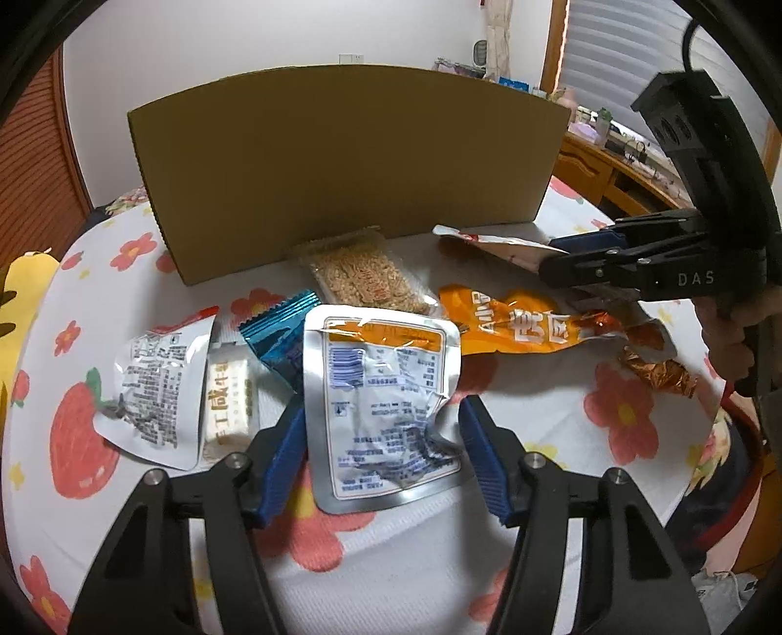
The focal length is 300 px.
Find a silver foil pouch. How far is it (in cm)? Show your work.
Location: (386, 406)
Edge pixels: (304, 410), (440, 410)
Apparent size = 440 - 304 = 136 px
True size: about 5.3 cm
Depth = focal length * true size / apparent size = 300 * 5.3 / 136 = 11.7 cm
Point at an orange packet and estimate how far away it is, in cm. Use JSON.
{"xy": [528, 323], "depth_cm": 14.4}
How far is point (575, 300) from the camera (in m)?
0.18
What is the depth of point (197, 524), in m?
0.08
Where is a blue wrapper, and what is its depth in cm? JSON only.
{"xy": [284, 332], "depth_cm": 11.9}
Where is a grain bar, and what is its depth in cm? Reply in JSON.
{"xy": [367, 279], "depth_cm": 15.4}
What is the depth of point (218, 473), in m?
0.06
